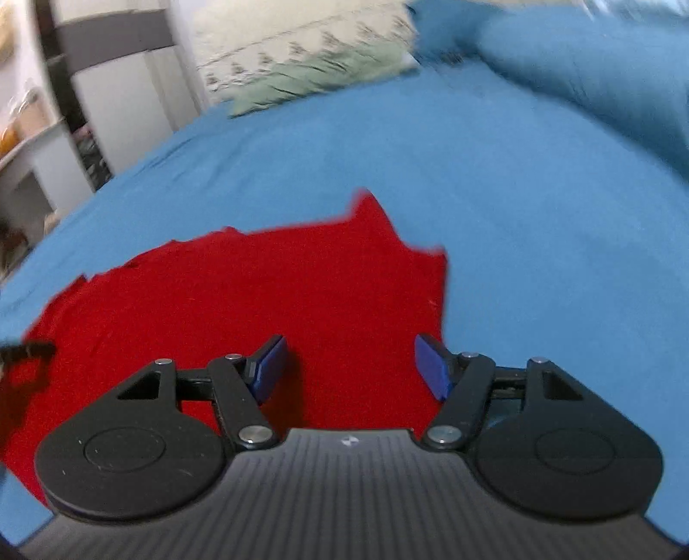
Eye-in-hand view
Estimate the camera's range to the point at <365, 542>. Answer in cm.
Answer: 3.3cm
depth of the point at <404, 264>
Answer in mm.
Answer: 177mm
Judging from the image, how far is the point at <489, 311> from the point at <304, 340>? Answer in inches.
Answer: 3.6in
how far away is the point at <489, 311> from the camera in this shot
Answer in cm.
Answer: 15.2cm
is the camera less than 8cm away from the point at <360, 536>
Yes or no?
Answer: yes
